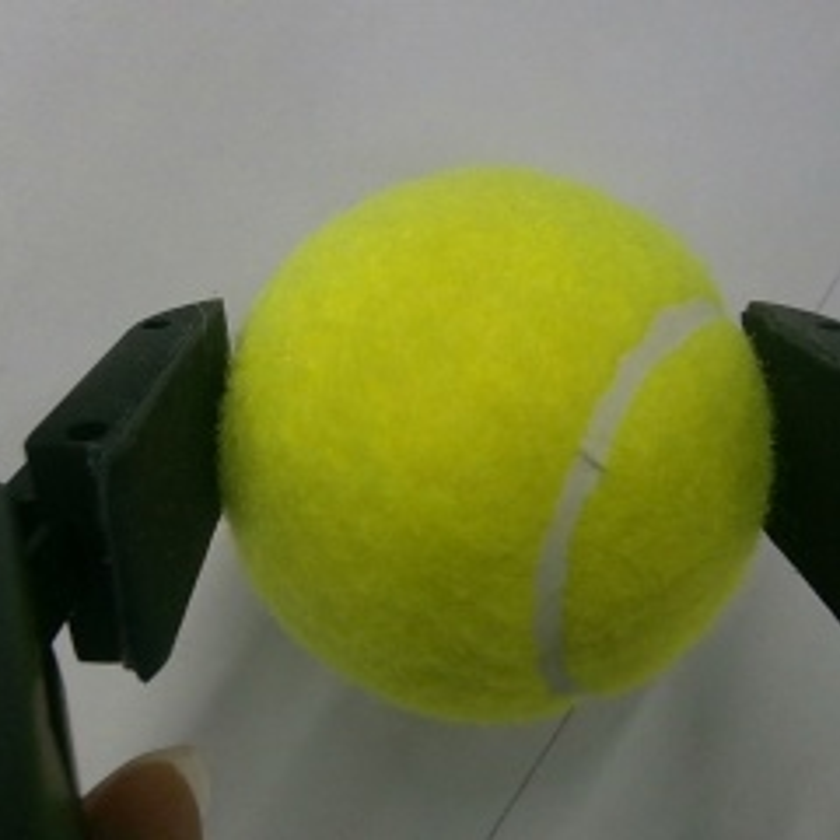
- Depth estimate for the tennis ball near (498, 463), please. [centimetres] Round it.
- About 7 centimetres from the camera.
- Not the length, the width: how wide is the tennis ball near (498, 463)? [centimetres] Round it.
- Approximately 6 centimetres.
